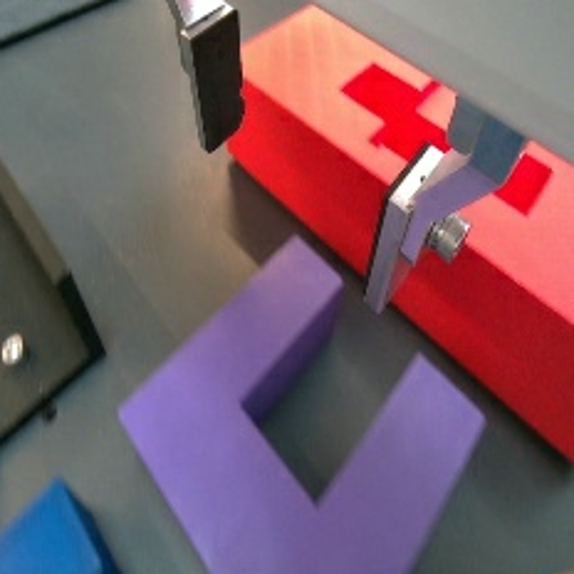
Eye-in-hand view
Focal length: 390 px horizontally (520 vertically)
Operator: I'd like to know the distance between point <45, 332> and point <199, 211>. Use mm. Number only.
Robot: 98
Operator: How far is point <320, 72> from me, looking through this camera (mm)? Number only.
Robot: 217
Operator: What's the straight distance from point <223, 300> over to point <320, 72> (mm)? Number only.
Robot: 110
